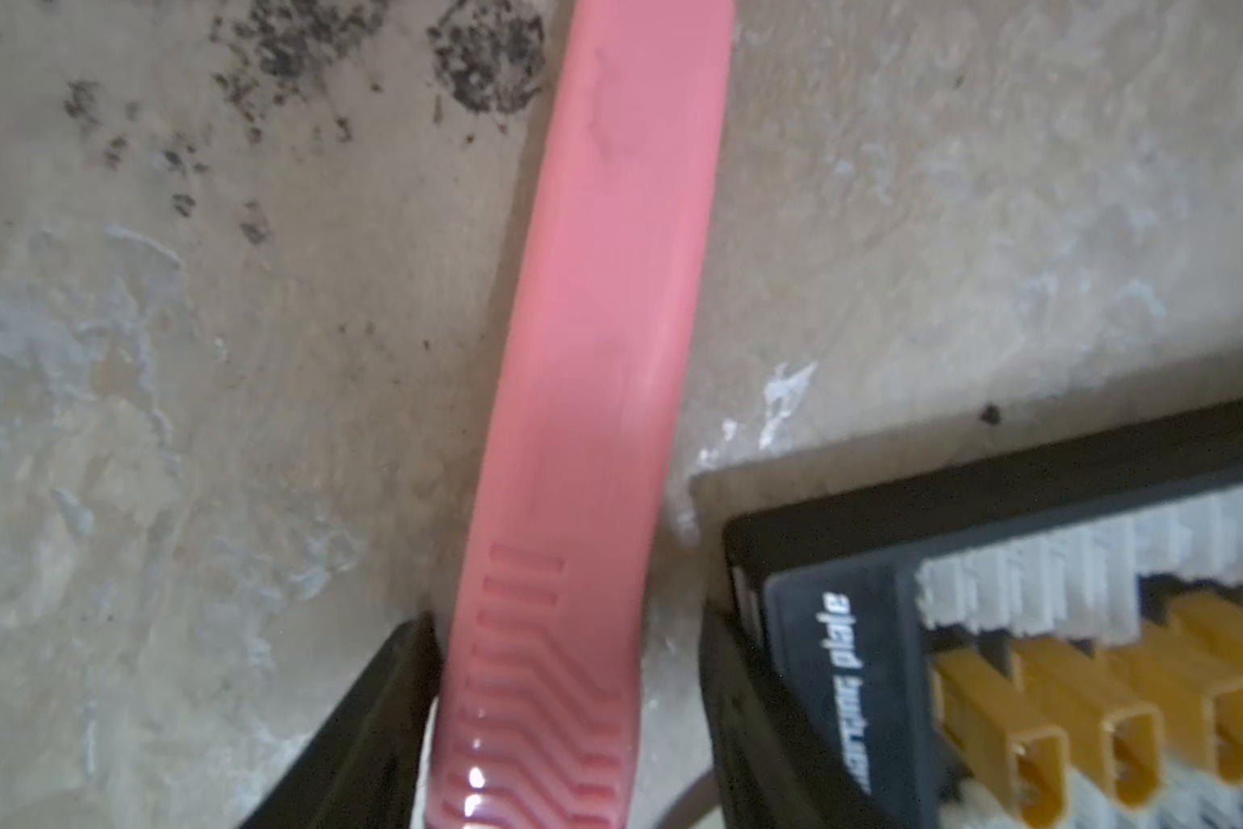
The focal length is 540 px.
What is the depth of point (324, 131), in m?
0.09
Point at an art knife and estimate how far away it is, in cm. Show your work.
Location: (615, 261)
Edge pixels: (501, 373), (681, 397)
Size in the image = √((681 − 501)² + (397 − 373)²) = 182 px
Physical size ≈ 2.8 cm
Depth = focal length × physical size ÷ size in the image = 540 × 2.8 ÷ 182 = 8.3 cm
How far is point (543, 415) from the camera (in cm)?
8.0
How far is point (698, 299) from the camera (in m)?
0.09
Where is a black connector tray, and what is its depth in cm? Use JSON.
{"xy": [1052, 617], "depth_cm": 8.5}
